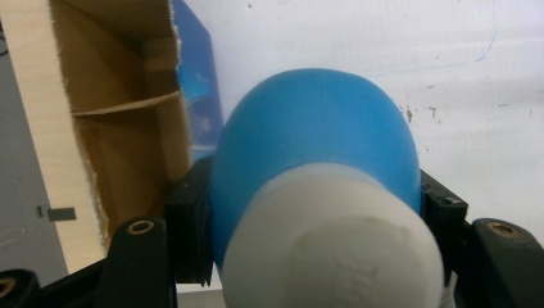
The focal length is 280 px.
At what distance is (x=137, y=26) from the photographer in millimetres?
323

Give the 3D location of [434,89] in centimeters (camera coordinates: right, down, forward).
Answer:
(22.9, -9.0, 38.6)

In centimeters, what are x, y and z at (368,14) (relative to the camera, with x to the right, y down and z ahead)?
(13.3, -18.8, 37.4)

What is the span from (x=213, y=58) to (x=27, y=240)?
44.98 inches

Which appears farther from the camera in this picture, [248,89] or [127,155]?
[248,89]

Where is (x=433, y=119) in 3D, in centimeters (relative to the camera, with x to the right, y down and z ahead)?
(23.1, -4.8, 39.3)

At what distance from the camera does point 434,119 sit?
393 millimetres

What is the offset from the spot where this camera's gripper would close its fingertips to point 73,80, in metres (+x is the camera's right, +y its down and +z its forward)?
(-0.184, -0.071, 0.129)

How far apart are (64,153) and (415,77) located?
0.525 metres

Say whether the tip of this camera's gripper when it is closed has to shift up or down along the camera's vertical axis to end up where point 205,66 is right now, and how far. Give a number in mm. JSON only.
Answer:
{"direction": "up", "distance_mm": 110}

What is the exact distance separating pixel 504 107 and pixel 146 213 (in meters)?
0.505

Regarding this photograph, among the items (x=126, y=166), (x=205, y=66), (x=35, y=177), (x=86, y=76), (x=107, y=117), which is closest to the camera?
(x=86, y=76)

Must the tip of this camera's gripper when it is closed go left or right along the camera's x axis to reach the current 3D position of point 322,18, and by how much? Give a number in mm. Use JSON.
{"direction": "right", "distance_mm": 60}

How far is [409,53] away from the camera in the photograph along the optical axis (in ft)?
1.245

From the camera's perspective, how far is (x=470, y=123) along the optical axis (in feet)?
1.288

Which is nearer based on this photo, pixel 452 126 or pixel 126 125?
pixel 126 125

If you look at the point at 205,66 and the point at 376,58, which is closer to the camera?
the point at 205,66

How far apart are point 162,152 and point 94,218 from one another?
6.45 inches

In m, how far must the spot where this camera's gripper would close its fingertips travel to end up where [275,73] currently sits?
0.300

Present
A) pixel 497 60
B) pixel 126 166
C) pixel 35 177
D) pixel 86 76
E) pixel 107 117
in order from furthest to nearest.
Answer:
pixel 35 177 → pixel 497 60 → pixel 126 166 → pixel 107 117 → pixel 86 76

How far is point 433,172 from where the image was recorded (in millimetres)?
405

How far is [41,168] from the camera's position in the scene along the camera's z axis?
42.3 centimetres

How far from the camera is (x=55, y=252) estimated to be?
1.033 meters

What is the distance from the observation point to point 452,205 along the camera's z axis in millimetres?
76

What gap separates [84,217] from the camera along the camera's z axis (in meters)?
0.434

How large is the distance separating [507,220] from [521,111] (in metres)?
0.163

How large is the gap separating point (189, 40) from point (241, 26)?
13.4 centimetres
